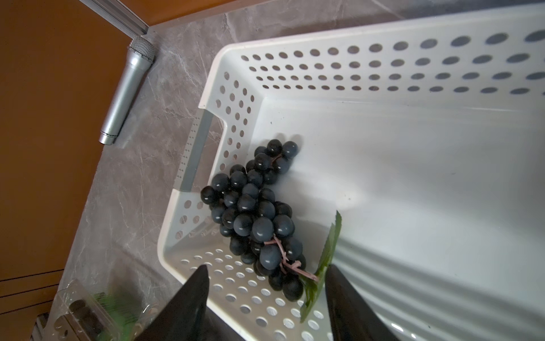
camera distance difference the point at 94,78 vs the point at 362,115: 27 centimetres.
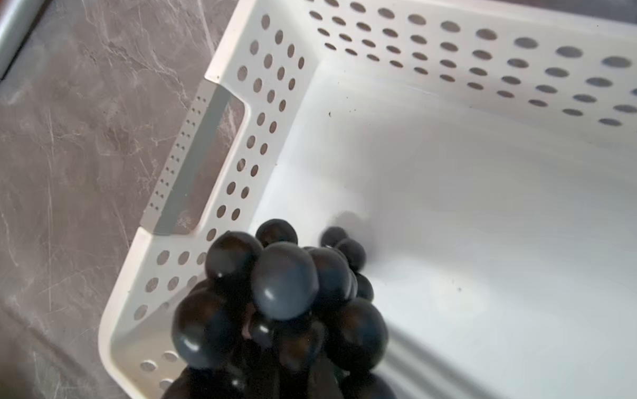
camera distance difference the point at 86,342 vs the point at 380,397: 20 centimetres.
